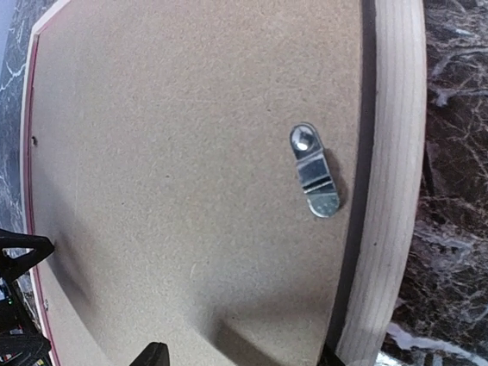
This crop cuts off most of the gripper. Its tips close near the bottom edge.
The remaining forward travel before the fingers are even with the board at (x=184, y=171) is 41 millimetres.
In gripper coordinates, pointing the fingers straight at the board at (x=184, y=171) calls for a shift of 20 millimetres to the left and 52 millimetres up.
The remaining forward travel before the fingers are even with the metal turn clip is 10 millimetres.
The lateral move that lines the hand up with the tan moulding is 39 millimetres to the right.
